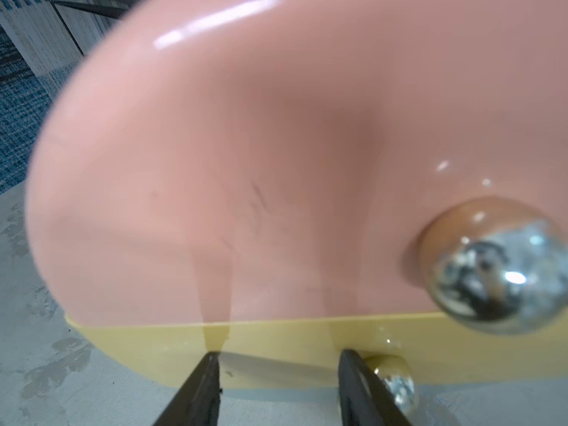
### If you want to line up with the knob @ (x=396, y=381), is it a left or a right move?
Easy: right.

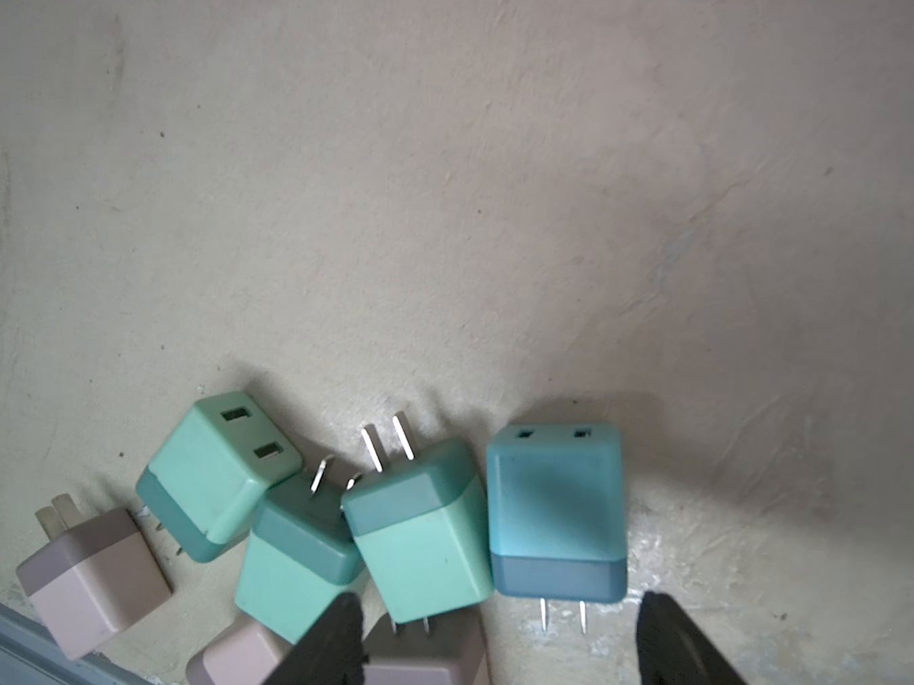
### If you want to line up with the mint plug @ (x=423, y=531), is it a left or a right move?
Easy: left.

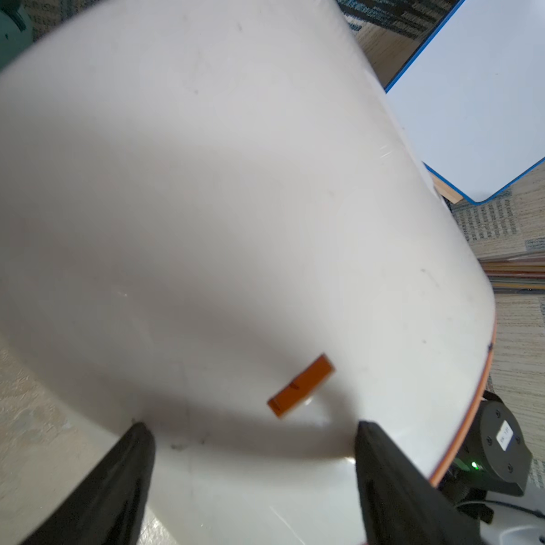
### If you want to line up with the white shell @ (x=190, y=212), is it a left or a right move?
Easy: left.

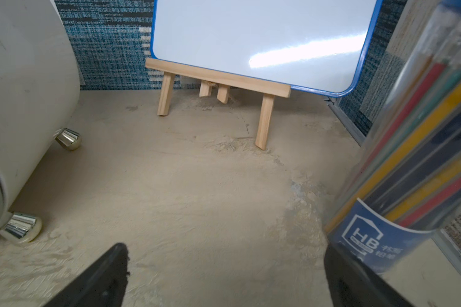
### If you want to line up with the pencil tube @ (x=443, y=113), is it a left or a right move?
Easy: right.

